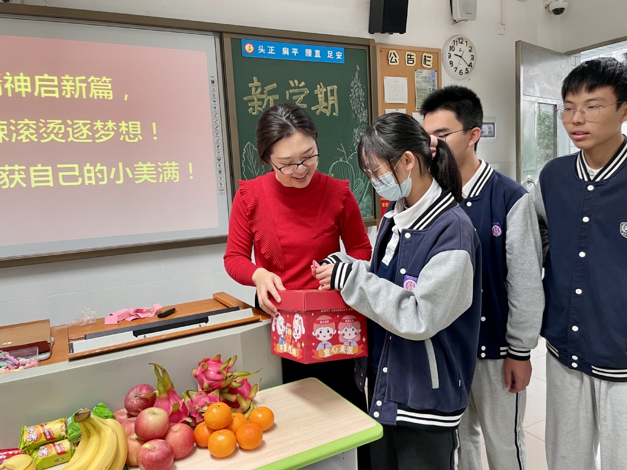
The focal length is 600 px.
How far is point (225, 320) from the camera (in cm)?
167.7
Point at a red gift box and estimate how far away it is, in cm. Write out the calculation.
Pixel: (317, 328)
Opposite edges: (272, 319), (364, 336)
Size in the image = sqrt((364 - 272)^2 + (336 - 319)^2) = 94 px
Real size: about 22.8 cm
Depth = focal length * real size / size in the image = 600 * 22.8 / 94 = 145.5 cm
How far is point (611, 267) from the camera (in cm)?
161.9
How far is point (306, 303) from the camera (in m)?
1.432
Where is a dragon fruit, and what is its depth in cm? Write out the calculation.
Pixel: (169, 397)
Opposite edges: (151, 362), (181, 422)
Size in the image = sqrt((181 - 151)^2 + (422 - 362)^2) = 67 px
Real size: about 15.6 cm
Depth = focal length * real size / size in the image = 600 * 15.6 / 67 = 139.7 cm
